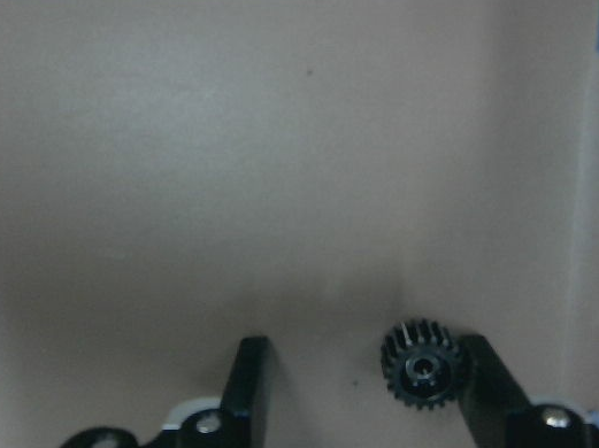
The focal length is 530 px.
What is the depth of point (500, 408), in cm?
11.6
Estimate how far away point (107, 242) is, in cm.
14.6
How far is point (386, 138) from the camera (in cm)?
13.9
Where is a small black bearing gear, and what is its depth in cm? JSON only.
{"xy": [422, 361], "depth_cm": 14.6}
